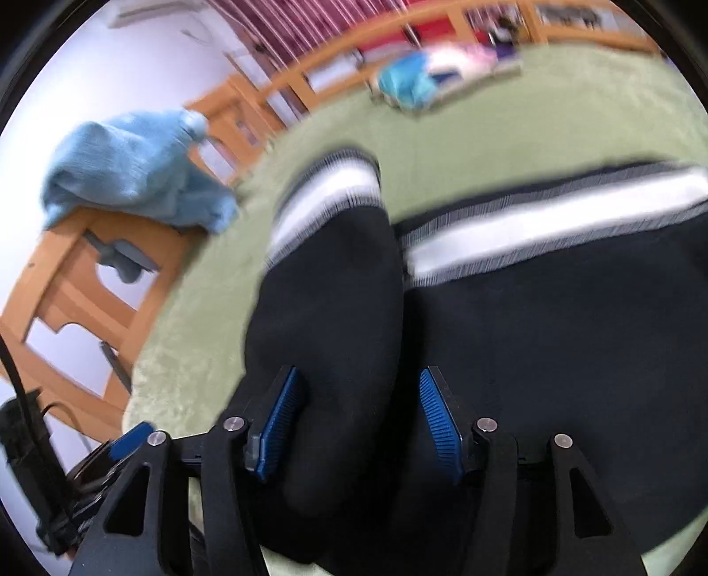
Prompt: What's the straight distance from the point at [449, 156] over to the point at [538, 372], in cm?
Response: 29.0 centimeters

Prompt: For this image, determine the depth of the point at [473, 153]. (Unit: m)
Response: 0.284 meters

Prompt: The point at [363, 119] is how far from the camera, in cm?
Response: 58.2 centimeters

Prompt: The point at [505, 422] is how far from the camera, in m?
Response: 0.114 meters

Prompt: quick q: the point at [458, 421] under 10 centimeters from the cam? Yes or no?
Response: Yes

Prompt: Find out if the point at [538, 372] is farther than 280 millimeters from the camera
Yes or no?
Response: No

